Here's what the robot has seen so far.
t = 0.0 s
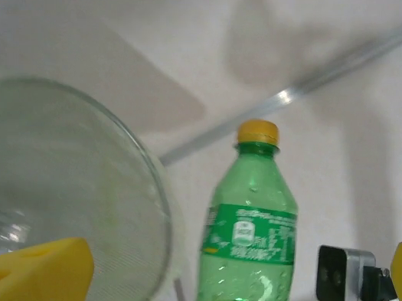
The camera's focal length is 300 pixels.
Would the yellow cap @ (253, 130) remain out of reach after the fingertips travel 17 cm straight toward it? Nope.
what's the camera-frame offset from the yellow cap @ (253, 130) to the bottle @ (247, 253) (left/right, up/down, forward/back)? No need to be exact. Left by 1 cm / down by 8 cm / back by 4 cm.
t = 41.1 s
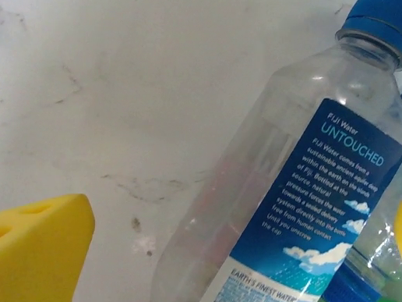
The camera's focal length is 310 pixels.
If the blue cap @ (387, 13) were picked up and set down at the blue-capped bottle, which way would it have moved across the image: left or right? Left.
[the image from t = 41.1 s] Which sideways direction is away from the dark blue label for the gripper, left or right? Left.
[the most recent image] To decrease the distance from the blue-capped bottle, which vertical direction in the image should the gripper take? Down.
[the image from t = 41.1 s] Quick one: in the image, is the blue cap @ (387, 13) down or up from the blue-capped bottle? Up.
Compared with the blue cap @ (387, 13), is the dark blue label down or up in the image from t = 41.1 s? Down.
